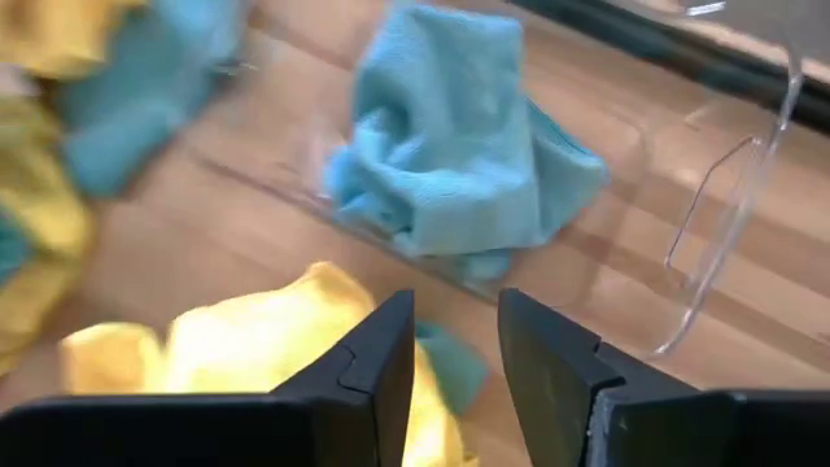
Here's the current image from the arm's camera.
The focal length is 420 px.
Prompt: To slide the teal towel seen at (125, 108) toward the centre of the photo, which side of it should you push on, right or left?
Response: Left.

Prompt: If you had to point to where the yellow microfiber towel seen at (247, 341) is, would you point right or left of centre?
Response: Left.

